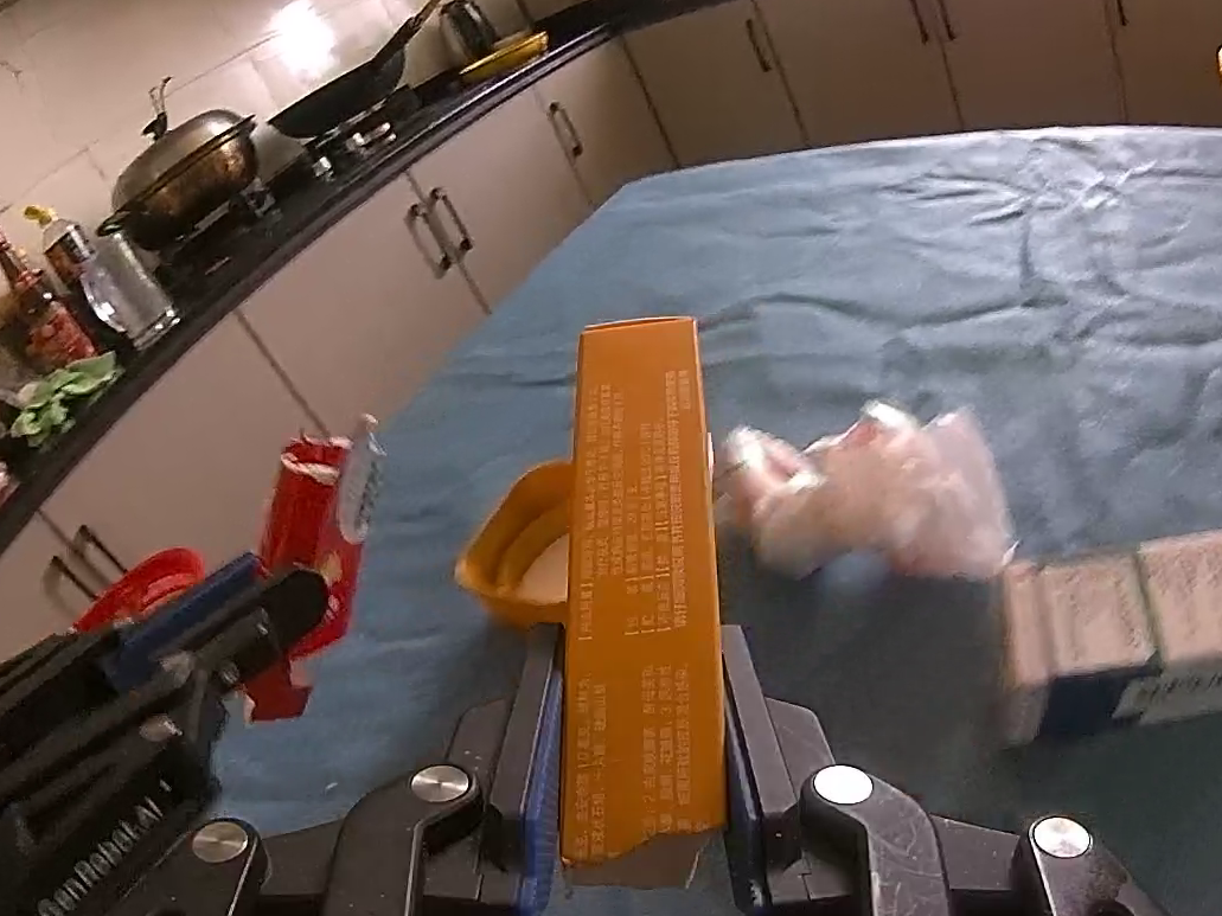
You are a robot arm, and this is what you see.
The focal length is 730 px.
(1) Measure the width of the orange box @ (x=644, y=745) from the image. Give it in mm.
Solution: My estimate is 22 millimetres.
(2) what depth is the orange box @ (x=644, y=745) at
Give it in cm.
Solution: 9.2 centimetres.
